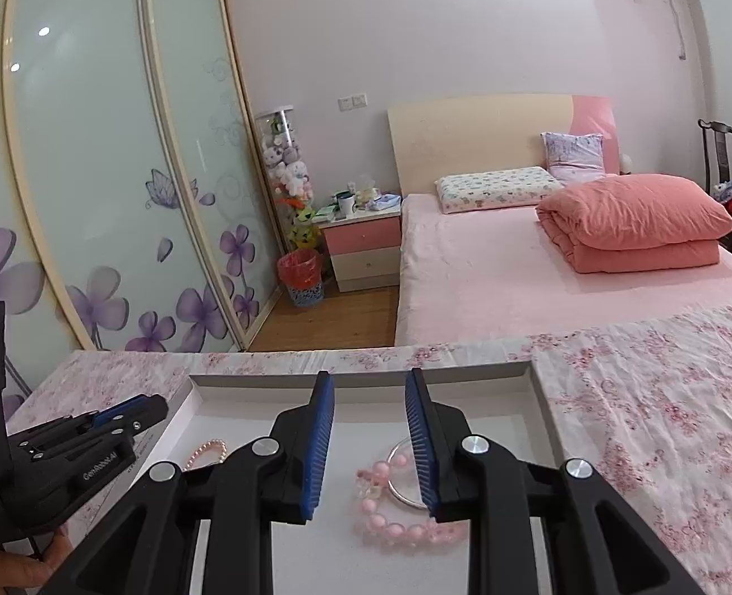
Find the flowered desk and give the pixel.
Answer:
[678,434]

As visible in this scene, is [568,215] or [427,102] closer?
[568,215]

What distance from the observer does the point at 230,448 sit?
0.264m

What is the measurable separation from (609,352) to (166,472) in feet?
1.137

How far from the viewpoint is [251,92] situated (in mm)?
1879

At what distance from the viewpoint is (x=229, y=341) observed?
5.465 feet

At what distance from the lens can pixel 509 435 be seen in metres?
0.225

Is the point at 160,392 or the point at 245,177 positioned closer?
the point at 160,392

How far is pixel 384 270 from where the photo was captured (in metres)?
1.984

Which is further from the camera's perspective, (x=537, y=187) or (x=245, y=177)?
(x=245, y=177)

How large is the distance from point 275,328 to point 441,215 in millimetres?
1085

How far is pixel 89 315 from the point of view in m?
0.854

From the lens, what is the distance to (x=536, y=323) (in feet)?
2.643

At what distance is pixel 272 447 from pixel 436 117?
2.081m

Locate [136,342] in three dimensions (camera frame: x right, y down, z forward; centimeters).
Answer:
(-84.2, 16.5, 105.9)

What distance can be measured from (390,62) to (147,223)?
1596 millimetres

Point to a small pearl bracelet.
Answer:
[208,447]

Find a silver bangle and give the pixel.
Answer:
(398, 494)

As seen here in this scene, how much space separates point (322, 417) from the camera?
0.318 feet

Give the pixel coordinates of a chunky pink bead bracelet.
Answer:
(399,530)

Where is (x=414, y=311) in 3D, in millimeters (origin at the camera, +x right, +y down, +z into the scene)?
(138, 41, 977)

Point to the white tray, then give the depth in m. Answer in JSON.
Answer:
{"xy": [542, 411], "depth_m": 0.215}
